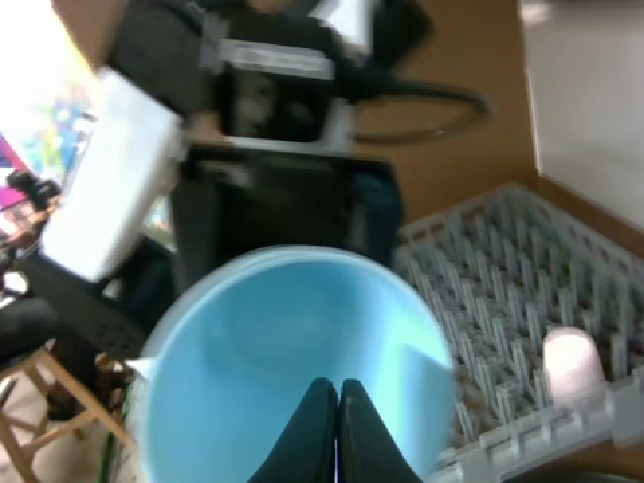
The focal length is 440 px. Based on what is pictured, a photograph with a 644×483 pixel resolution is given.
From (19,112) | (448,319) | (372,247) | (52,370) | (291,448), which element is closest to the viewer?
(291,448)

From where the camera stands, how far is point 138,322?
0.360 meters

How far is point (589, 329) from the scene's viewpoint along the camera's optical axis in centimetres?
63.6

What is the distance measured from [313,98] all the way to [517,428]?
0.474 m

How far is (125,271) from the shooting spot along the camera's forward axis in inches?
14.34

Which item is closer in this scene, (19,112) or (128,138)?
(128,138)

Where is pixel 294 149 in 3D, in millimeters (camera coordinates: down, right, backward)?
(-39, -11, -186)

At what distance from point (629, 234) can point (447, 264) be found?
0.336 m

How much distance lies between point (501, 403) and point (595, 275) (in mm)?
275

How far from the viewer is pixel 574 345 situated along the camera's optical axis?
52.2 cm

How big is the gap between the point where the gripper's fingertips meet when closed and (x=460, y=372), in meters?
0.638

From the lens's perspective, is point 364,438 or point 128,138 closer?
point 364,438

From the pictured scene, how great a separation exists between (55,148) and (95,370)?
124.3cm

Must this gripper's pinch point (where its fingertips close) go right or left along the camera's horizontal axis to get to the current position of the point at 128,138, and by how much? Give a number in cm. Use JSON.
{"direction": "left", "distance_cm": 12.2}

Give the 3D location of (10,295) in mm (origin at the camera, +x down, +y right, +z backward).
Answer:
(181, -1039, -1470)

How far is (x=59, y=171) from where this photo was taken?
7.790 feet

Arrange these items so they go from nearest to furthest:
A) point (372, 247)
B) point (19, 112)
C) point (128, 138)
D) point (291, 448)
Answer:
point (291, 448)
point (372, 247)
point (128, 138)
point (19, 112)

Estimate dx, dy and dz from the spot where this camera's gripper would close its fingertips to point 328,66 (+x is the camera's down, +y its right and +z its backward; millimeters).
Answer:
(-92, 0, -49)

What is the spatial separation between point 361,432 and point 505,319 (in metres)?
0.716

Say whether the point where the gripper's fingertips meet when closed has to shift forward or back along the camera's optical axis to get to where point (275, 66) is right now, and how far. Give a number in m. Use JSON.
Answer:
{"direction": "forward", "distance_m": 0.045}

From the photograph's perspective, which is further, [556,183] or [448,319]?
[556,183]

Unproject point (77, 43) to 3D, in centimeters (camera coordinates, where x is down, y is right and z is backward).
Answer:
(-35.2, -43.5, -77.9)

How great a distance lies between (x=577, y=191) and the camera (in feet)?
3.036

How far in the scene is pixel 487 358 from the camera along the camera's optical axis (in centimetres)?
66.8

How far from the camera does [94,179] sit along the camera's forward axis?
297 mm

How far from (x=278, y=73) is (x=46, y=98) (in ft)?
8.538

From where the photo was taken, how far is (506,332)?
68.8 cm
